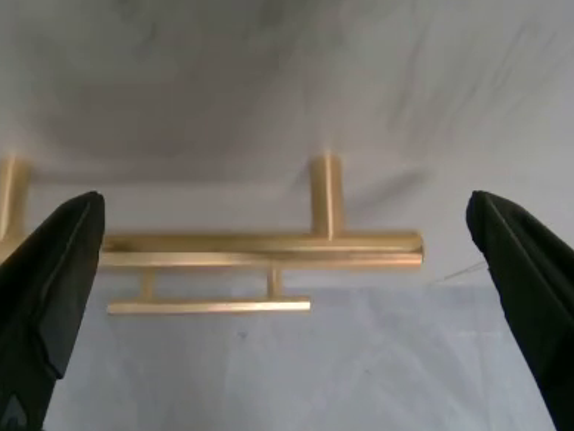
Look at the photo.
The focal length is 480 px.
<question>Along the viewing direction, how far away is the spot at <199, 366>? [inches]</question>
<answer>20 inches</answer>
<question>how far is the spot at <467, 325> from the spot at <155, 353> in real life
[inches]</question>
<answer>14 inches</answer>
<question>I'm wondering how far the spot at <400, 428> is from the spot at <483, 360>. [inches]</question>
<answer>5 inches</answer>
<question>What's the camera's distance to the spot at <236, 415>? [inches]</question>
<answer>20 inches</answer>
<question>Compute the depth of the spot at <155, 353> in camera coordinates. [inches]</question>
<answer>20 inches</answer>
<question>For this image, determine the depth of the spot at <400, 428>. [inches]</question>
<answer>20 inches</answer>
